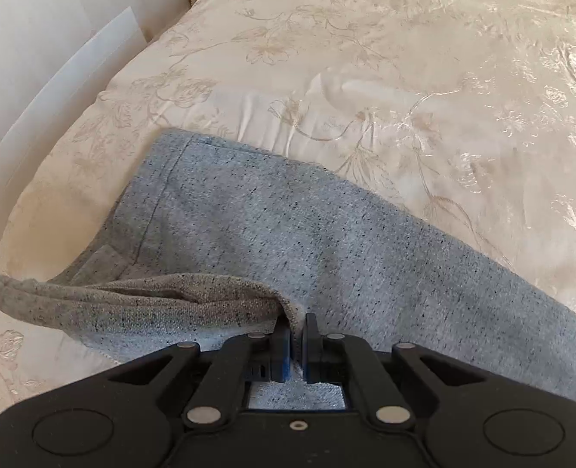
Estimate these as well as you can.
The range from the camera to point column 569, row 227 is 25.1 centimeters.
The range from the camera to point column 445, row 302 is 23.7 centimeters.
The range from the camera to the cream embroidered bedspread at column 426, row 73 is 35.3 centimeters.
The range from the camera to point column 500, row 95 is 33.6 centimeters.
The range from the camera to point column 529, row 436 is 4.0 centimeters.
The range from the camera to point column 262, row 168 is 29.4 centimeters.
